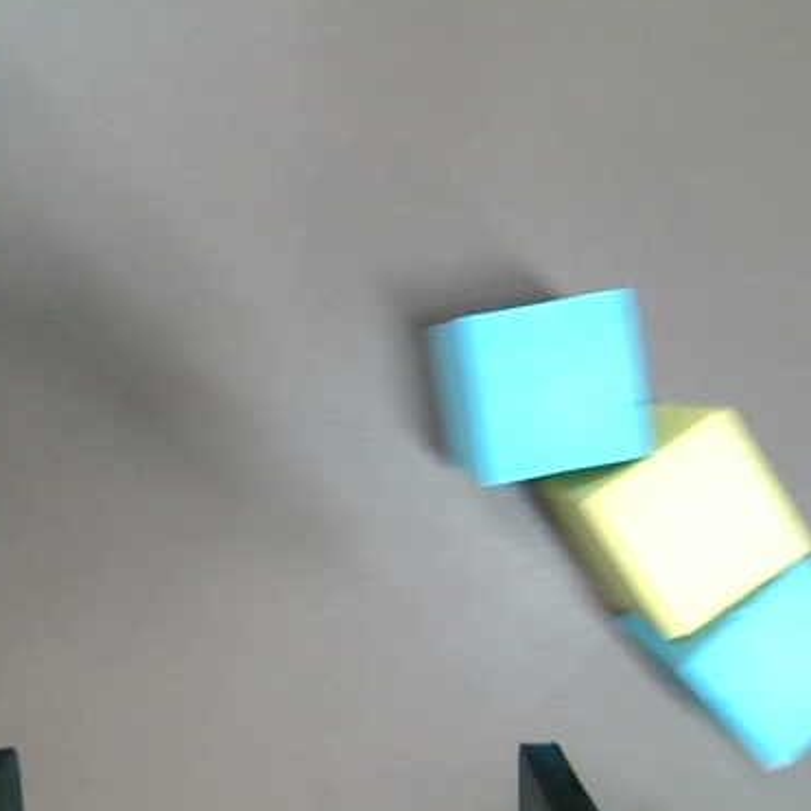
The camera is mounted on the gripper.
To measure how far the light blue block at (783, 665) is from the gripper, holding the tape's zero end at the gripper, which way would the tape run as seen from the camera, right or left?
=> right
If objects were handed over in order from the top of the image to the bottom, which of the yellow block at (680, 532) or the light blue block at (783, 665) would be handed over last?
=> the light blue block
